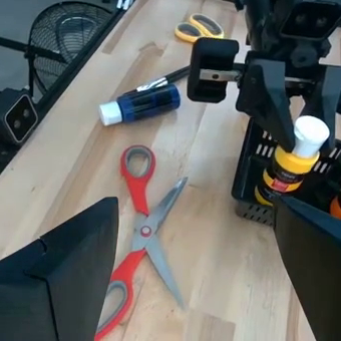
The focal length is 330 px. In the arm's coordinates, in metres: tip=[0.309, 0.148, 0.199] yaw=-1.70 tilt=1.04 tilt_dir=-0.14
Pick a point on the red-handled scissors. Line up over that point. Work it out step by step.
Red-handled scissors: pixel (137, 235)
Going straight down, the gripper lands at: (180, 337)
Error right in the image ≈ -0.041 m
Error up in the image ≈ 0.088 m
Image right, in the arm's axes = (cos(yaw), sin(yaw)) = (cos(-1.70), sin(-1.70)) = (-0.129, -0.992)
Image up, in the arm's axes = (-sin(yaw), cos(yaw)) = (0.992, -0.129)
Move = error right * image right + error up * image up = -0.041 * (-0.129, -0.992) + 0.088 * (0.992, -0.129) = (0.093, 0.029) m
New position = tip + move = (0.309, 0.148) + (0.093, 0.029) = (0.402, 0.177) m
Distance to move = sqrt(0.093^2 + 0.029^2) = 0.097 m
Lined up to begin with (within 0.02 m)? 0.097 >= 0.02, so no
